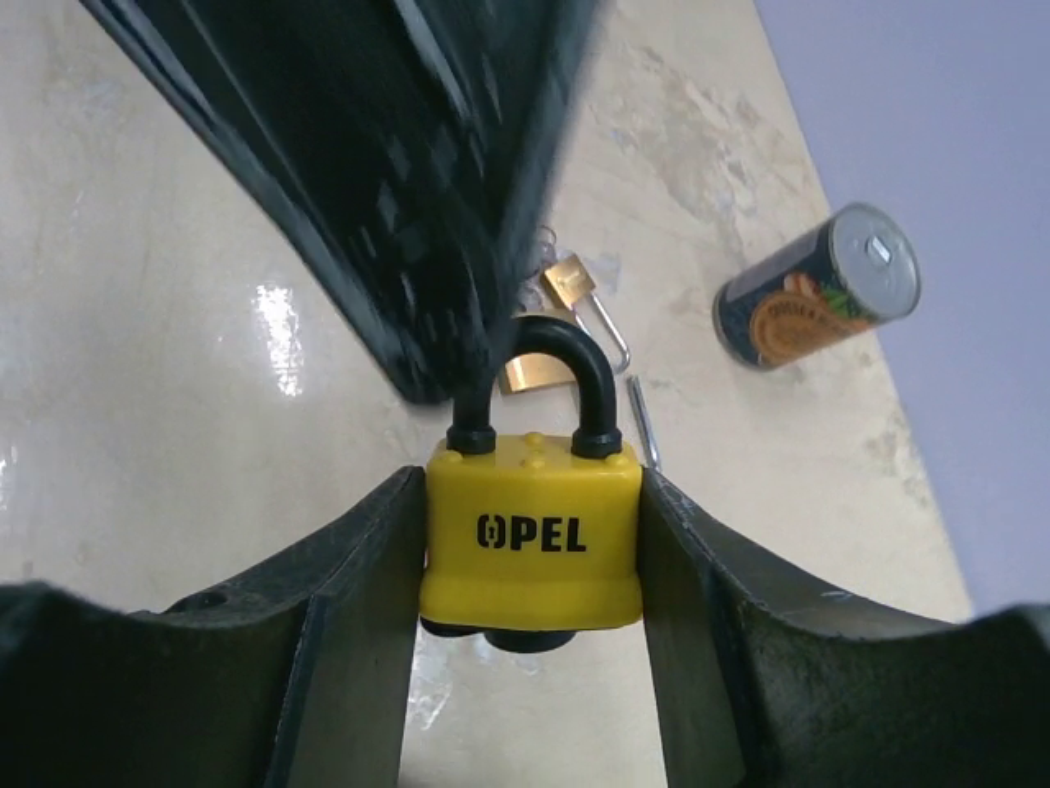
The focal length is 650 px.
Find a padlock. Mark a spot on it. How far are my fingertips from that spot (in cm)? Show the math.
Where the fingertips would meet: at (531, 481), depth: about 14.9 cm
Padlock: at (530, 513), depth: about 12.8 cm
Ahead = object depth - fingertip depth = 12.8 - 14.9 = -2.1 cm
Right of the fingertips: about 0.0 cm
Down from the fingertips: about 0.4 cm
Distance = sqrt(ahead^2 + right^2 + down^2) = sqrt((-2.1)^2 + 0.0^2 + 0.4^2) = 2.1 cm
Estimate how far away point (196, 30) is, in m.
0.064
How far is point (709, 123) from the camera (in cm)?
51.5
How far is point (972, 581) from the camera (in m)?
0.498
